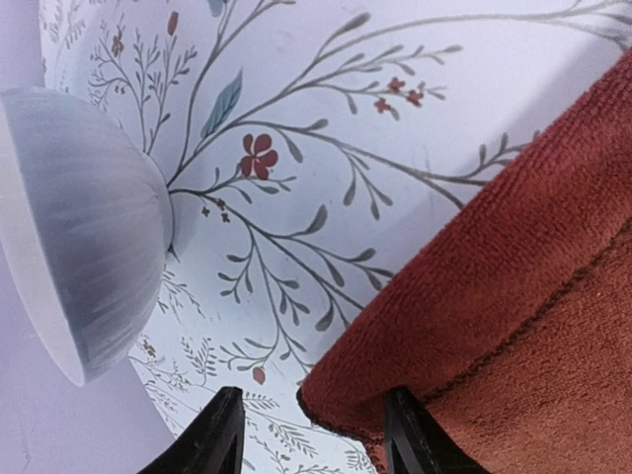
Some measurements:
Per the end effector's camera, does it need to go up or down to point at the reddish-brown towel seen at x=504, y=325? up
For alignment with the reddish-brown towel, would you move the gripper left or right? right
